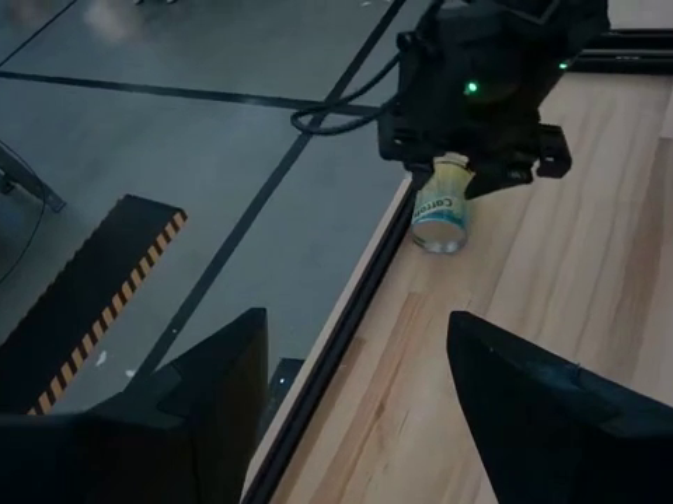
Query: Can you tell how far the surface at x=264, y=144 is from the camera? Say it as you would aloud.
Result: two hundred twenty-two centimetres
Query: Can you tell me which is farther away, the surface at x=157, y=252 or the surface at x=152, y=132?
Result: the surface at x=152, y=132
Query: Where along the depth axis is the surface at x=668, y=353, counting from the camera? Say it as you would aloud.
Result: forty-three centimetres
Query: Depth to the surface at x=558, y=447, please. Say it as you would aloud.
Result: seven centimetres
